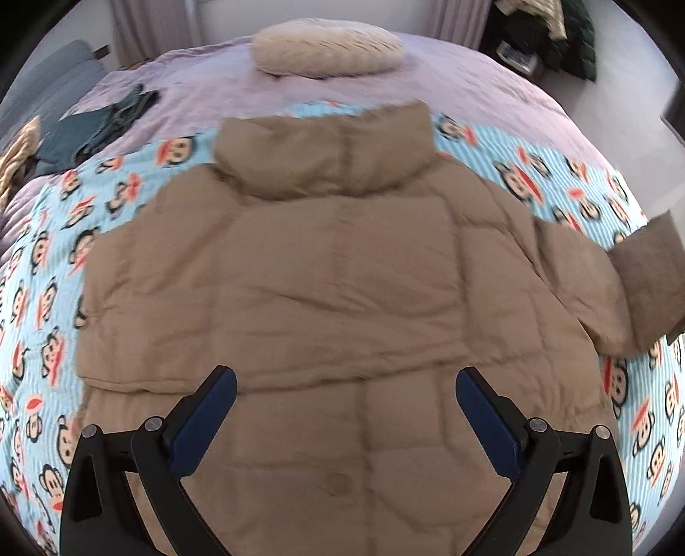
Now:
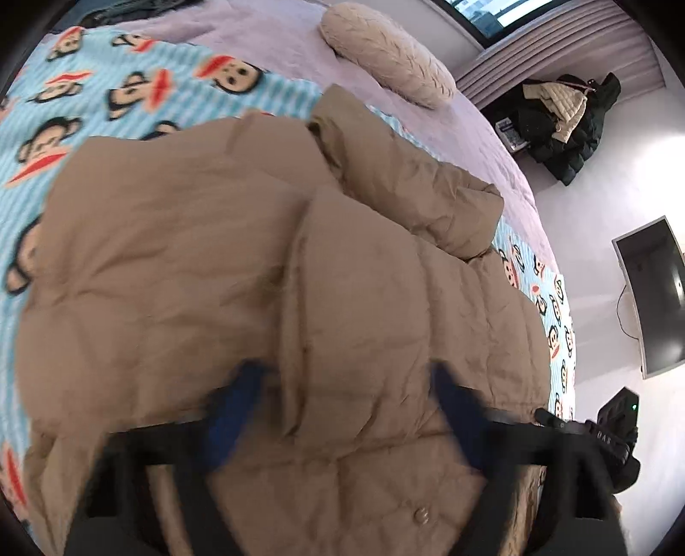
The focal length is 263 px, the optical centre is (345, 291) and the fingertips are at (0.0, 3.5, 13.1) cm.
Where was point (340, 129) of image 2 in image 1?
[219, 153]
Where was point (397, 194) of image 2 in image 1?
[268, 169]
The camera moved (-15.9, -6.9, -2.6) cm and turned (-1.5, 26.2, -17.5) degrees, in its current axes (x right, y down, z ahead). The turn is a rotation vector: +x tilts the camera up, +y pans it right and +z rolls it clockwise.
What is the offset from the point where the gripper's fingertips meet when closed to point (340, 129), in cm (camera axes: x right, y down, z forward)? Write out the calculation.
Match in image 1: (219, 153)
Lens distortion: too large to triangulate
Estimated depth ≈ 17.6 cm
Right of the camera ≈ -0.4 cm
Down from the camera ≈ -12.6 cm
Offset = (right, down, depth) - fingertips = (-0.4, -12.6, 17.6) - (0.0, 3.5, 13.1) = (-0.4, -16.1, 4.5) cm
Would closing now pinch that exact spot? no
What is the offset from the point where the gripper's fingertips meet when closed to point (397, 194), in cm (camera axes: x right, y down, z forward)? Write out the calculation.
Match in image 1: (268, 169)
Lens distortion: large, but it has little effect on this depth
With the camera's turn undone = (268, 169) rotated by (1.5, -26.2, 17.5) degrees = (164, 85)
Shift in x = 164 - 397 = -233 px
Pixels from centre = 164 - 345 = -181 px
Depth = (focal length * move right - pixels from centre * move ahead) / shift = (263 * (-15.9) - (-181) * (-2.6)) / (-233) = (-4181.7 - 470.6) / (-233) = -4652.3 / (-233) = 20.0 cm
Right of the camera ≈ 4.3 cm
Down from the camera ≈ -7.9 cm
Offset = (right, down, depth) - fingertips = (4.3, -7.9, 20.0) - (0.0, 3.5, 13.1) = (4.3, -11.4, 6.9) cm
Would closing now pinch that exact spot? no
